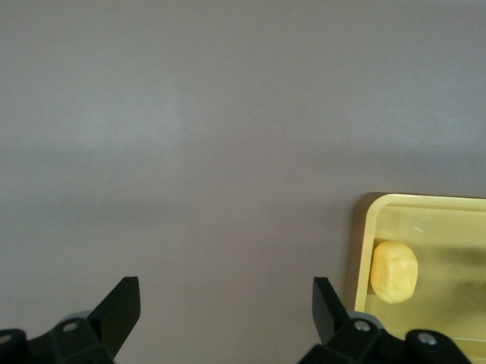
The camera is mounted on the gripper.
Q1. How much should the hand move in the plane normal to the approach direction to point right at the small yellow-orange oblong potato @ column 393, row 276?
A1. 8.8 in to the right, 3.6 in down

